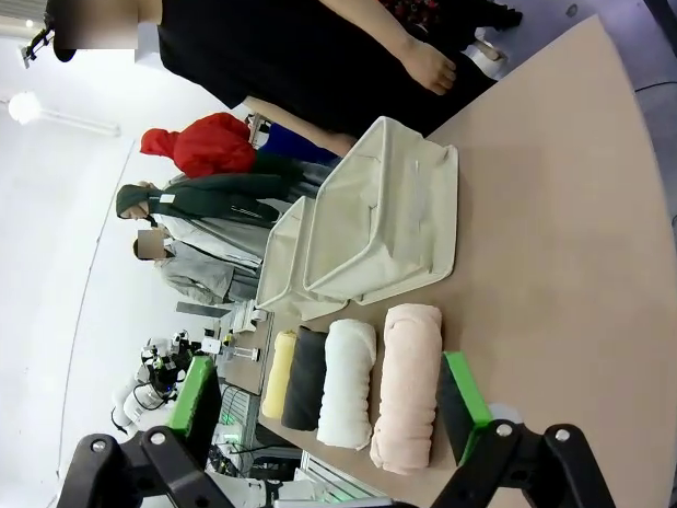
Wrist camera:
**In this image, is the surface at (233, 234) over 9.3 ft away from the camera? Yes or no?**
No.

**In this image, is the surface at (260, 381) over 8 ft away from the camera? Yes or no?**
No.

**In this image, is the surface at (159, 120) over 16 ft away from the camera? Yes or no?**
No.

